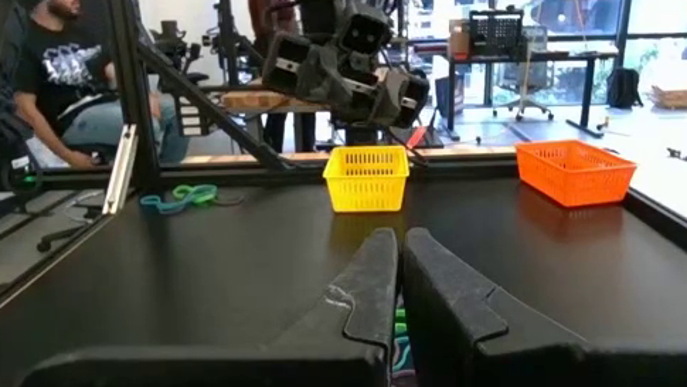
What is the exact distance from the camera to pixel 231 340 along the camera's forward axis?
38.0 cm

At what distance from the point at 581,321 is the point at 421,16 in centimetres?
355.2

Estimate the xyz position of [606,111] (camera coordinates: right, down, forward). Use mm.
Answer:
(2187, -680, 3686)

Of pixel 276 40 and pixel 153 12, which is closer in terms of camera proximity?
pixel 276 40

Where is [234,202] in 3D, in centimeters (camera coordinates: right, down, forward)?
(-15.8, 1.2, 67.9)

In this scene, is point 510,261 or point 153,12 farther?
point 153,12

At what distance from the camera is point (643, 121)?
3.52 m

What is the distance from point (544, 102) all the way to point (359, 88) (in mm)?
3674

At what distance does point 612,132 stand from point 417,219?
3493mm

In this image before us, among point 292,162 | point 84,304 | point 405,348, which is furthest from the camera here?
point 292,162

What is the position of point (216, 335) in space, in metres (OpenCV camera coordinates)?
(-0.105, 0.117, 0.389)

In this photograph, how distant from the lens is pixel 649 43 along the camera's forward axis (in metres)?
3.47

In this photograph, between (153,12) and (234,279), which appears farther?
(153,12)

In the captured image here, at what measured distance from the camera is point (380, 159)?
2.311ft

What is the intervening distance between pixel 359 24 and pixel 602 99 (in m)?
3.92

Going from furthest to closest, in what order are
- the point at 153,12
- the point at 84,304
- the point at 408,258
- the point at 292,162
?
the point at 153,12 > the point at 292,162 > the point at 84,304 > the point at 408,258

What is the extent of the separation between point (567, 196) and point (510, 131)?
3.08m

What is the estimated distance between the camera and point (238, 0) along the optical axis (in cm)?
301.1

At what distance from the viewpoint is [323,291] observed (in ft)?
1.45

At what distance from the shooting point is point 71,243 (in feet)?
1.91

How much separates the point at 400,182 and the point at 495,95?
3441 millimetres

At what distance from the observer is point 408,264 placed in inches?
3.60

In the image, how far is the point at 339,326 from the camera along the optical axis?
6.3 centimetres
